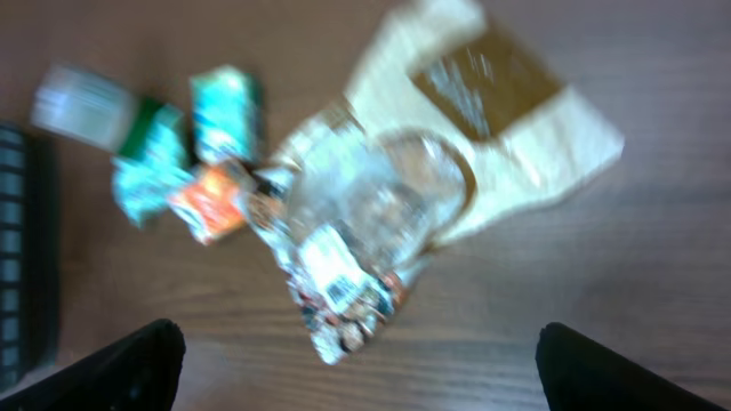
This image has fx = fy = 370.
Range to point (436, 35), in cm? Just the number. 23.1
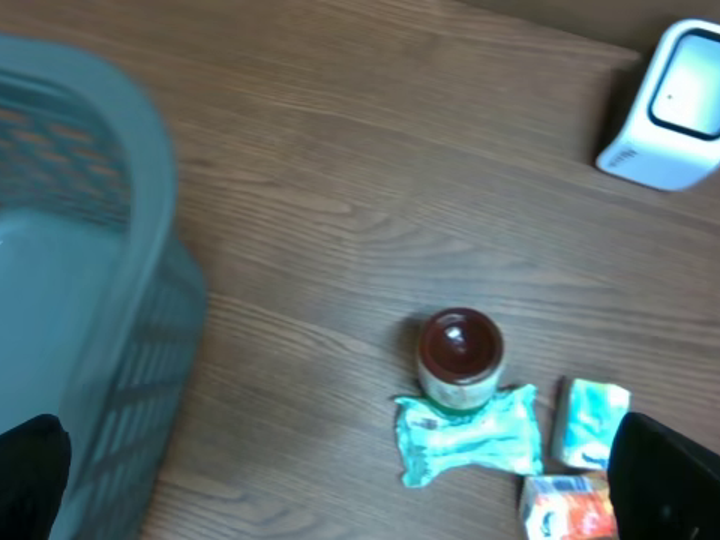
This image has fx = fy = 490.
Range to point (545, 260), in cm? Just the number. 48.5
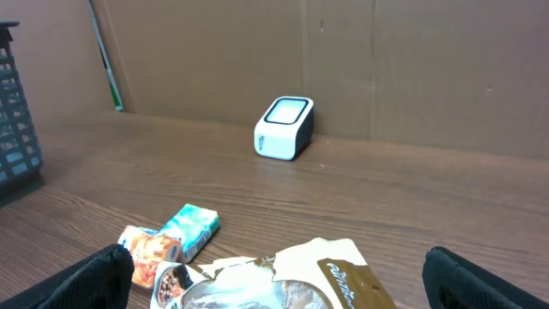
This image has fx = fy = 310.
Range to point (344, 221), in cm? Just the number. 40.2
